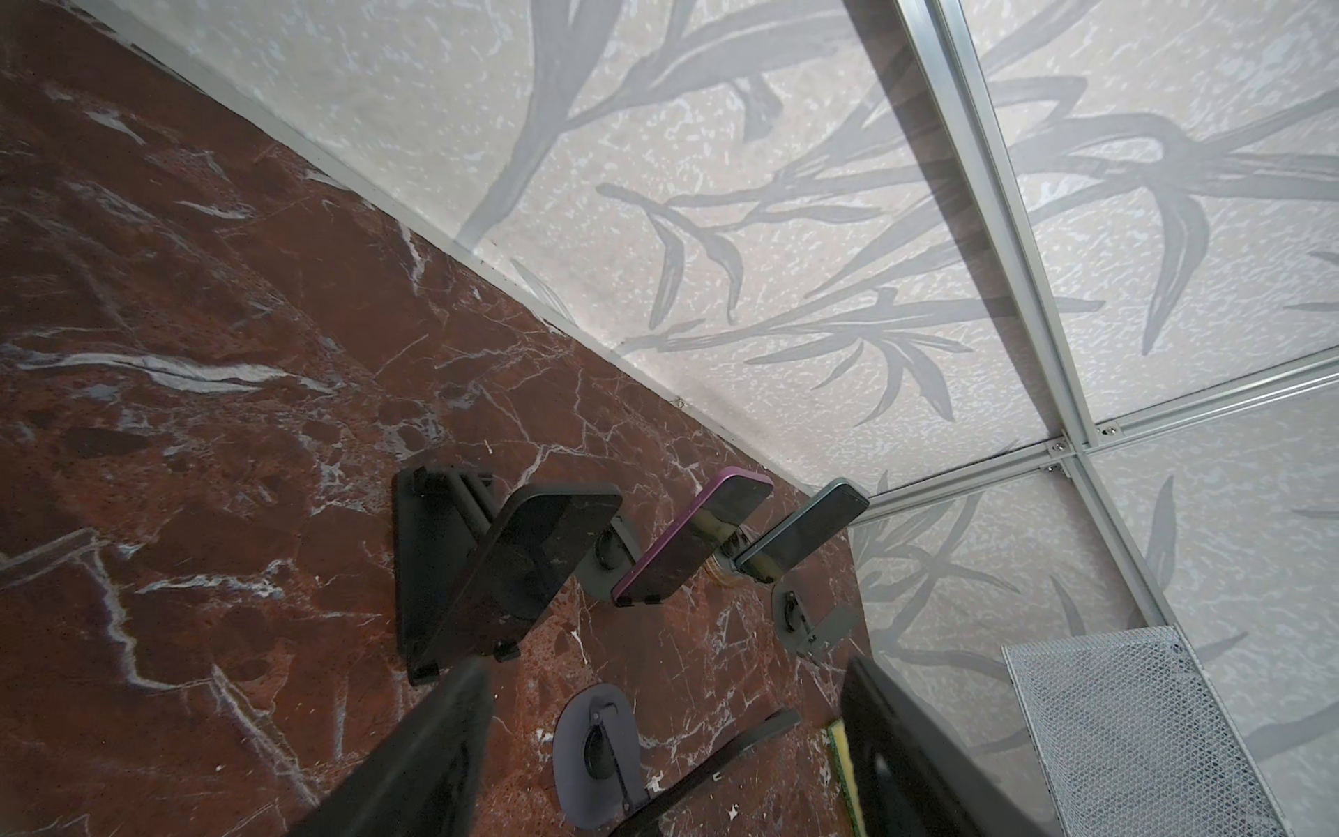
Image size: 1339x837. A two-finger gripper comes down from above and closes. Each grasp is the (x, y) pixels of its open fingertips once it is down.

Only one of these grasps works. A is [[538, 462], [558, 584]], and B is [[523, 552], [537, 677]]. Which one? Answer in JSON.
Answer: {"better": "A", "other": "finger_hits_object"}

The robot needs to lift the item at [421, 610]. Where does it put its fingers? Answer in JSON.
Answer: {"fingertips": [[538, 475], [575, 598]]}

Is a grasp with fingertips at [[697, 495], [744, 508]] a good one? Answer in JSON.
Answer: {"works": false, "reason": "too_narrow"}

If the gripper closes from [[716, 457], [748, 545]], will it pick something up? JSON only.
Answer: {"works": true}

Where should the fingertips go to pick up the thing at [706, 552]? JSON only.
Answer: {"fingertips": [[709, 462], [736, 552]]}

